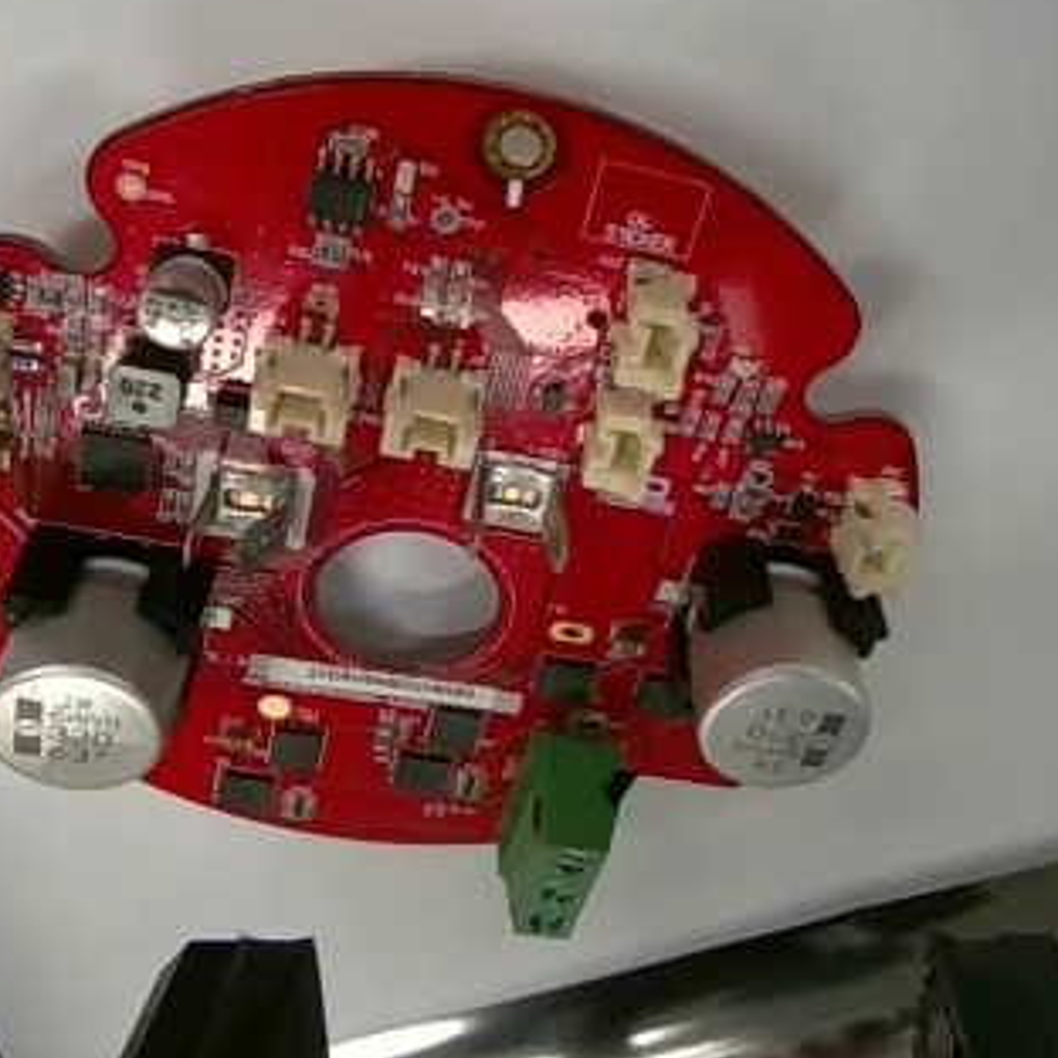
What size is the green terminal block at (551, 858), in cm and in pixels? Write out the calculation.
Physical size ≈ 2.0 cm
Endpoints: (536, 933), (576, 737)
Size in pixels = √((576 - 536)² + (933 - 737)²) = 200 px
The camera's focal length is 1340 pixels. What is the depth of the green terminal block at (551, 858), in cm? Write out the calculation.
Depth = focal length · physical size / size in pixels = 1340 · 2.0 / 200 = 13.4 cm
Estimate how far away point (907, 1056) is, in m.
0.156
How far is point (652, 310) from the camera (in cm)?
10.8
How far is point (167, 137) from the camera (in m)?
0.104
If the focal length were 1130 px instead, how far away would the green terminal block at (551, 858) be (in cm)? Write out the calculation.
Depth = focal length · physical size / size in pixels = 1130 · 2.0 / 200 = 11.3 cm
